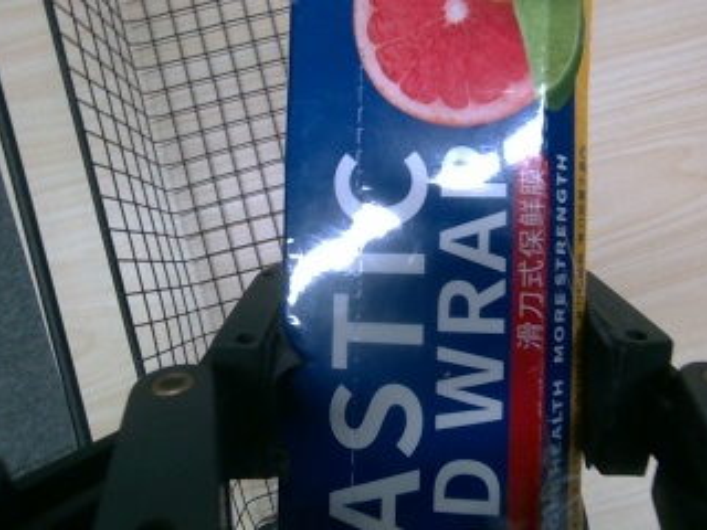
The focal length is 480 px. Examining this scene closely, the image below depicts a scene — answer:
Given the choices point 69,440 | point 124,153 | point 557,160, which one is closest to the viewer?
point 557,160

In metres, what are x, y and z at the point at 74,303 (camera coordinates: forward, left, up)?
(0.259, 0.148, -0.020)

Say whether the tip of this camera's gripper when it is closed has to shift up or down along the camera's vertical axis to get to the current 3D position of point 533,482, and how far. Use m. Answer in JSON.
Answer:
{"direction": "down", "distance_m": 0.025}

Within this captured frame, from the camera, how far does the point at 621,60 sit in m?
0.26

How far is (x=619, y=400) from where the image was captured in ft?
0.22

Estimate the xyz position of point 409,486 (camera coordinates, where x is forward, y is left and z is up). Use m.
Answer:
(0.070, -0.008, -0.033)

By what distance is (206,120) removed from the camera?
0.26 m

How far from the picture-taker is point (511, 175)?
0.228 ft

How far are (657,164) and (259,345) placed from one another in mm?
267

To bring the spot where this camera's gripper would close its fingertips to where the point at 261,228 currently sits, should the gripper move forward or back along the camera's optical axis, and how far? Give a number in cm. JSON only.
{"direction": "forward", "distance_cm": 14.3}

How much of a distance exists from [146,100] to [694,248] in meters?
0.31

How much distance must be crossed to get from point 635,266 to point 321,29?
244 mm

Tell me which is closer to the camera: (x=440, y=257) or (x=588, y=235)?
(x=440, y=257)

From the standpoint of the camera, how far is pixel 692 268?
0.25 meters

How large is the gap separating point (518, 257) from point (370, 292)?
0.073ft

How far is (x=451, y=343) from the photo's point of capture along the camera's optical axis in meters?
0.07

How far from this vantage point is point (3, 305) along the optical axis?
912 millimetres

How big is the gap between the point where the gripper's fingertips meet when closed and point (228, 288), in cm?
16.4

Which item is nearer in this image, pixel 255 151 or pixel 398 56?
pixel 398 56

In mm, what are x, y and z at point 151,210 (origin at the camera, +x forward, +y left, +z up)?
(253, 105, 28)

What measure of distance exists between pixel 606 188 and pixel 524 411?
0.23 m

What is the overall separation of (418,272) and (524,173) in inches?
0.84

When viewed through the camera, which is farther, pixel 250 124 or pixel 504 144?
pixel 250 124

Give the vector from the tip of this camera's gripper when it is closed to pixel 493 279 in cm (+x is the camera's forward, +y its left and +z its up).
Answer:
(-4.4, -0.6, 0.5)

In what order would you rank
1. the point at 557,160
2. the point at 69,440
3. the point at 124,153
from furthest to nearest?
the point at 69,440 > the point at 124,153 > the point at 557,160

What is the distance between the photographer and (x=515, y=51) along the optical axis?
0.07m

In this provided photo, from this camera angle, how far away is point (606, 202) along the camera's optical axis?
0.26 m
